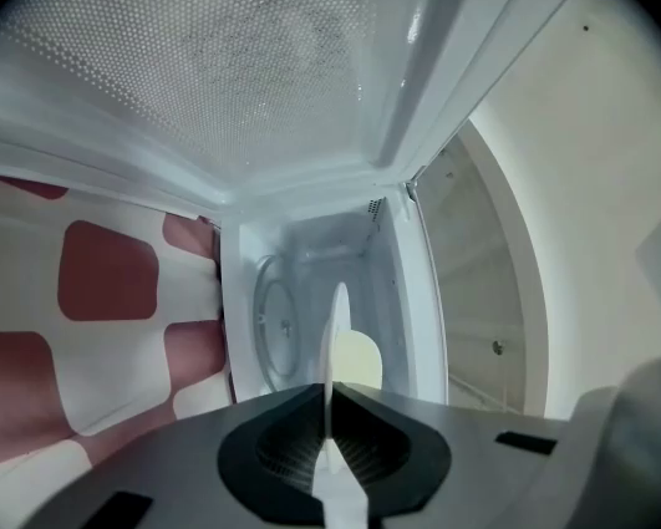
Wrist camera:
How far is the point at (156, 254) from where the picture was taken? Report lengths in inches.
5.3 inches
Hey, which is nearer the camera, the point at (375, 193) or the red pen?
I can't answer that: there isn't a red pen in the photo.
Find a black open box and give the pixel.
I don't see the black open box anywhere in the frame.
